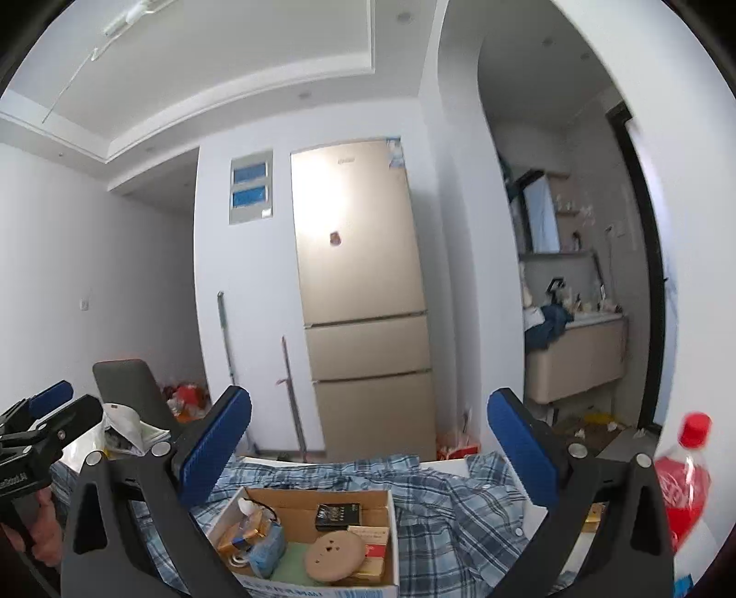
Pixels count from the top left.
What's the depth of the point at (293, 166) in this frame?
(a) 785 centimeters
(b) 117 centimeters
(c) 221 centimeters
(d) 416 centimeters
b
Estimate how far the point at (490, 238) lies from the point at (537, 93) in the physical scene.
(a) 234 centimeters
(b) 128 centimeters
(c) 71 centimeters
b
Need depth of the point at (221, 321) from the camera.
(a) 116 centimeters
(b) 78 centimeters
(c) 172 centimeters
c
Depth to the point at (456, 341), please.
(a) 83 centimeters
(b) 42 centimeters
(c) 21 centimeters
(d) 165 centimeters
d
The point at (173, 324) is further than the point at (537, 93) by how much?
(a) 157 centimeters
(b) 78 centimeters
a
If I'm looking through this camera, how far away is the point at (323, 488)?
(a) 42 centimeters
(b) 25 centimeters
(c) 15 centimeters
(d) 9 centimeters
a
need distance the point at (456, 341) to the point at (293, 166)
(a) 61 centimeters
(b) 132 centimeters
b
